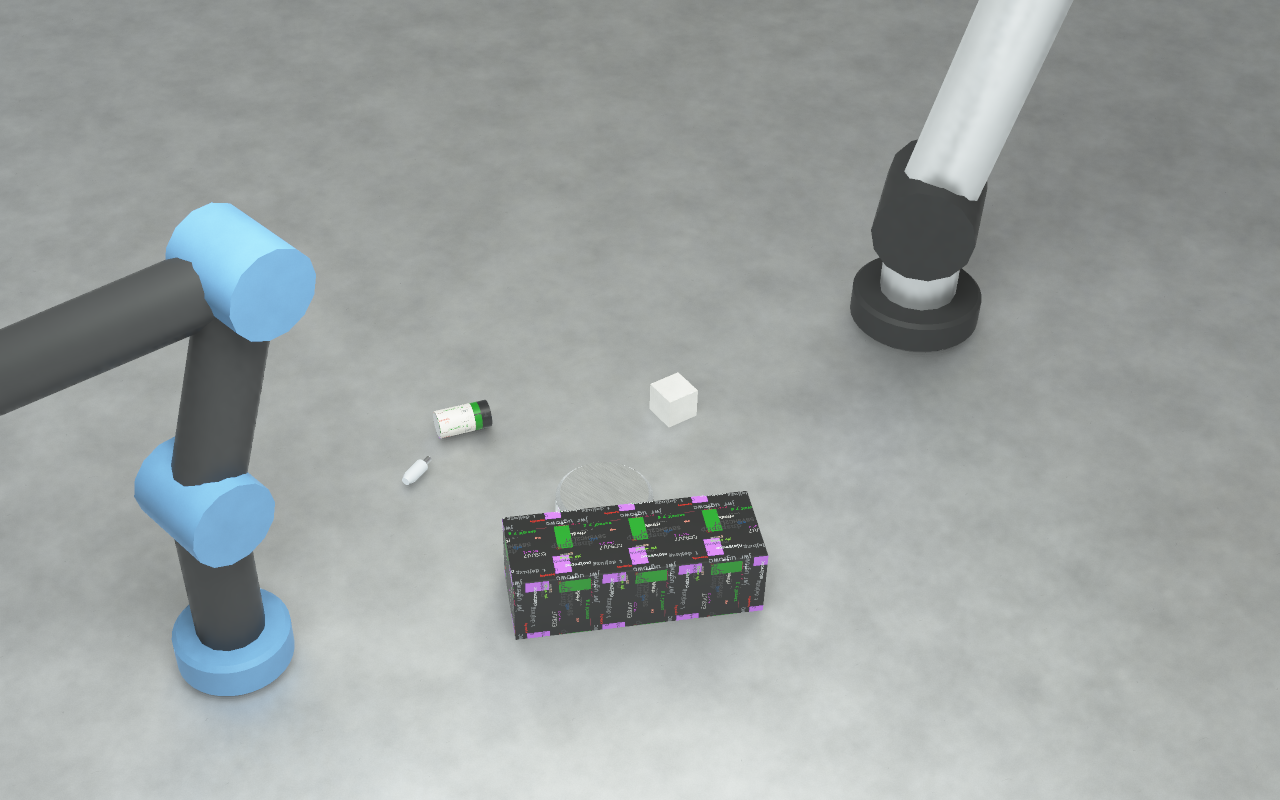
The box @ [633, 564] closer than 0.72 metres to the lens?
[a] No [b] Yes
a
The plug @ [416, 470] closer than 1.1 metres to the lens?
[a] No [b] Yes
a
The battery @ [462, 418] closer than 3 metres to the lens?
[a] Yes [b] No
a
